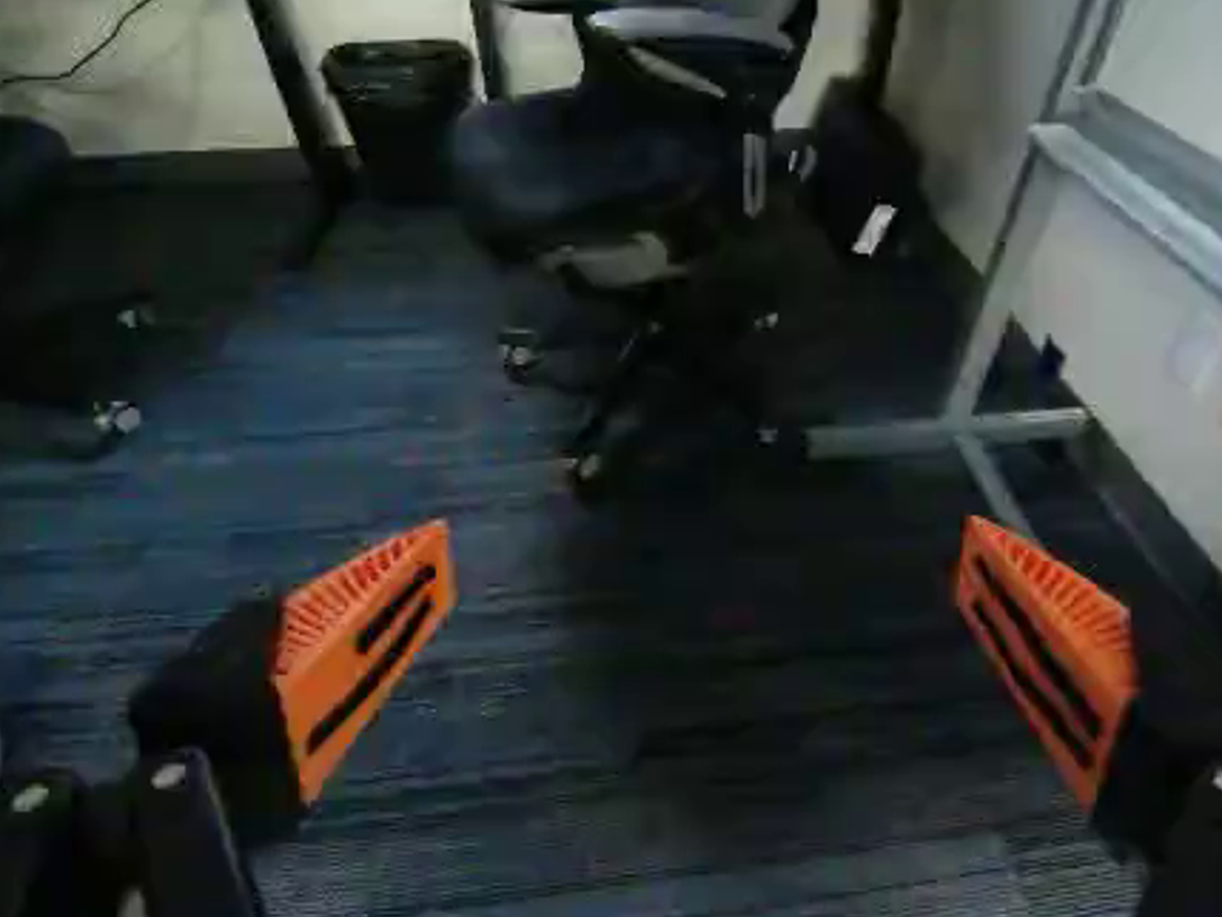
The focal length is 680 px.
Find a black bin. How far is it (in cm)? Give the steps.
Pixel: (400, 92)
Edges: (397, 41), (397, 200)
Size in the image = 200 - 41 = 159 px
True size: about 43.1 cm
Depth = focal length * true size / size in the image = 680 * 43.1 / 159 = 184.3 cm
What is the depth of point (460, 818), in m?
0.858
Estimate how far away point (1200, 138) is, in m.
0.680
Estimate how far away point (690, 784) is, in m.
0.890
